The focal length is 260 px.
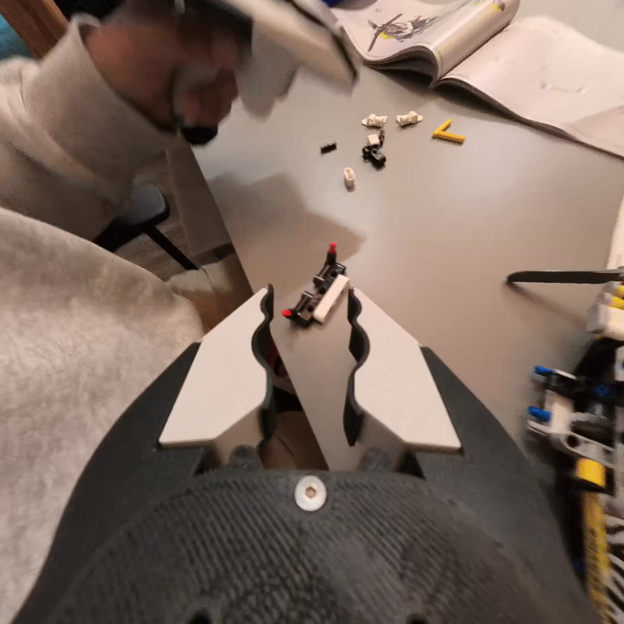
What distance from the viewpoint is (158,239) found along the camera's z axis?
663 mm

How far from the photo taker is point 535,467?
136 mm

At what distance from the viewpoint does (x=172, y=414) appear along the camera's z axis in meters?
0.068

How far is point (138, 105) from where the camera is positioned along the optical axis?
8.07 inches

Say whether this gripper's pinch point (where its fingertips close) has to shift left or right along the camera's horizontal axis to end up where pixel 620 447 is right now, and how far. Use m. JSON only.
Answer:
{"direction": "right", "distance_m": 0.121}

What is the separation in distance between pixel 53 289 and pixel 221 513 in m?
0.189

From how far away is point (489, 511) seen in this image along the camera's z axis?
0.051 meters

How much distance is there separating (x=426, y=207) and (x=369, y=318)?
15.7cm

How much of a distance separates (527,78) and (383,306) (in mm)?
267

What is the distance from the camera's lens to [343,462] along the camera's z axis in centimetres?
15.1

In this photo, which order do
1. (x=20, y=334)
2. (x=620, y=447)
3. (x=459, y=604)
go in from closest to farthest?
(x=459, y=604) → (x=620, y=447) → (x=20, y=334)

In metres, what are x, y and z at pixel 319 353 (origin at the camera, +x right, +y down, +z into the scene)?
(0.005, 0.029, 0.180)

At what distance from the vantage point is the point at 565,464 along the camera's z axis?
12.5 cm

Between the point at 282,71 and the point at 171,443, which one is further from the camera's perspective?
the point at 282,71

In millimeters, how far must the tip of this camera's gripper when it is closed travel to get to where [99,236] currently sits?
320

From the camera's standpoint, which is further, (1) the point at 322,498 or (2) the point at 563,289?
(2) the point at 563,289

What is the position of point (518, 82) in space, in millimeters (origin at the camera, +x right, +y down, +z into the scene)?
(192, -212, 242)

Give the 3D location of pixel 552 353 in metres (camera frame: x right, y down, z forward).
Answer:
(0.143, 0.025, 0.156)

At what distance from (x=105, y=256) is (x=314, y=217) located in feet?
0.551

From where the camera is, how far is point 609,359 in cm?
12.9

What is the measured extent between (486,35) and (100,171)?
406 millimetres

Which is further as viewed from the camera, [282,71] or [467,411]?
[282,71]

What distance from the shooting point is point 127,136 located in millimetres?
219

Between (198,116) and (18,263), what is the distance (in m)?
0.161

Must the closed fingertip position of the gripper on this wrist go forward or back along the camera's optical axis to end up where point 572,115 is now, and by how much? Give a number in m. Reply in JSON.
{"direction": "forward", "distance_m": 0.071}

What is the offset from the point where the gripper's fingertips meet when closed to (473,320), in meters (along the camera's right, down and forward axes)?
(0.106, 0.020, 0.019)

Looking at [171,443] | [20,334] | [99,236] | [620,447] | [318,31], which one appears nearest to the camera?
[171,443]
